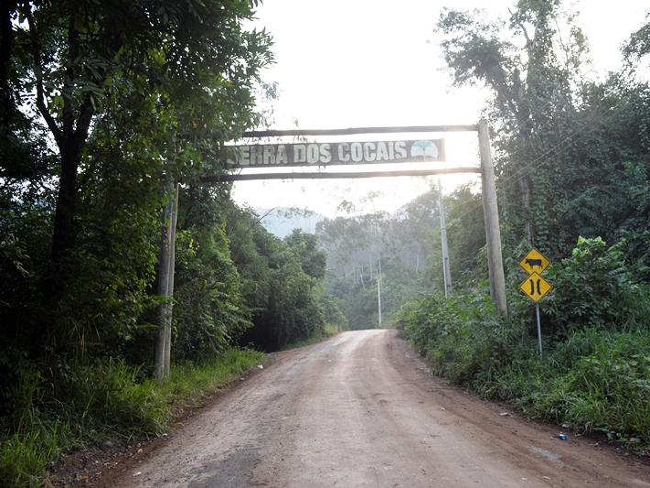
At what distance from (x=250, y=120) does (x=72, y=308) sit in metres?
3.86

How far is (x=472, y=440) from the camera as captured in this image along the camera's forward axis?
5.89 meters

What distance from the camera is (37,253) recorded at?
6909 mm

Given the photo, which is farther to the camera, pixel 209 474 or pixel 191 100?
pixel 191 100

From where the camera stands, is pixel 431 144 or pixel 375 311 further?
pixel 375 311

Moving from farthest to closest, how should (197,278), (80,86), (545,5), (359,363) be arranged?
(545,5)
(359,363)
(197,278)
(80,86)

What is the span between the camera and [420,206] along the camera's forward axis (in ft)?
169

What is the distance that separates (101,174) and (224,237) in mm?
8600

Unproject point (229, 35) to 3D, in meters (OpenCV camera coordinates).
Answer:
(-1.12, -2.46, 5.72)

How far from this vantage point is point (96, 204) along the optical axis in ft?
23.7

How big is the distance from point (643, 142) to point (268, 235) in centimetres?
1718

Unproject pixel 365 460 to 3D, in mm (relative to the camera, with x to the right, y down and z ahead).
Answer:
(425, 2283, 5065)

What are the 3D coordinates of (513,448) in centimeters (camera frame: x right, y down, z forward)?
(221, 239, 559)

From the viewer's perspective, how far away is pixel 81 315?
690 cm

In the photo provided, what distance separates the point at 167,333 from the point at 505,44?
17738 mm

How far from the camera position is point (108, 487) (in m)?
4.82

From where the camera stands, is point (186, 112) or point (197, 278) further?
point (197, 278)

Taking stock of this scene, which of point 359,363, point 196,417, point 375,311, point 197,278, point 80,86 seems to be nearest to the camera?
point 80,86

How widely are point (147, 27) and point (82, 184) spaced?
2.97 meters

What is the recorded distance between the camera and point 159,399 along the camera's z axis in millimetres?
7609

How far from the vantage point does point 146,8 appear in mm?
4979

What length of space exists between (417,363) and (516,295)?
494 cm

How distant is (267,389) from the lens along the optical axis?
1073cm
